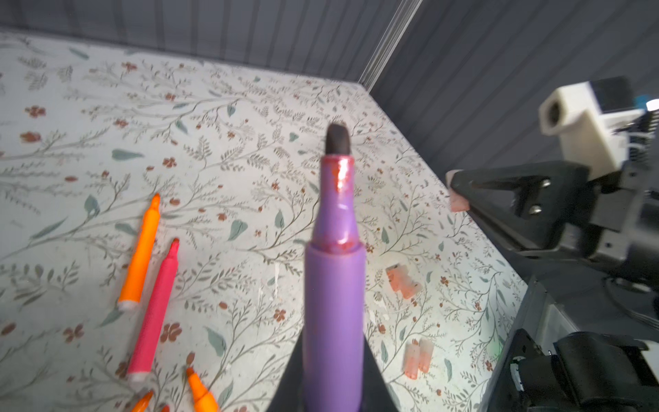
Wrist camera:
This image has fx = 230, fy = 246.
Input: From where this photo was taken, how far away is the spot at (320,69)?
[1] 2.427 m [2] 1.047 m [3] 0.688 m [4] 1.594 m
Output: 3
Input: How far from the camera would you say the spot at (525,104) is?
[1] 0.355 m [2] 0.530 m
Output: 2
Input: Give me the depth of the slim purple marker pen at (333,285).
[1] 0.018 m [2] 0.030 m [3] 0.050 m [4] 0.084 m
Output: 3
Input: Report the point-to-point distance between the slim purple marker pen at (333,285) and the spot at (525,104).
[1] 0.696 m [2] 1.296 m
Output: 1
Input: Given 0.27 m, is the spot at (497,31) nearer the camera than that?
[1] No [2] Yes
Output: 1
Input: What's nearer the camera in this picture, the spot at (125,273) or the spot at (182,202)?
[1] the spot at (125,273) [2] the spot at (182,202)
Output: 1
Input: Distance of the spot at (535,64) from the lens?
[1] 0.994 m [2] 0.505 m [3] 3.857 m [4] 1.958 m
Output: 2
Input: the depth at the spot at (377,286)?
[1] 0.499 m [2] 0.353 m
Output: 2
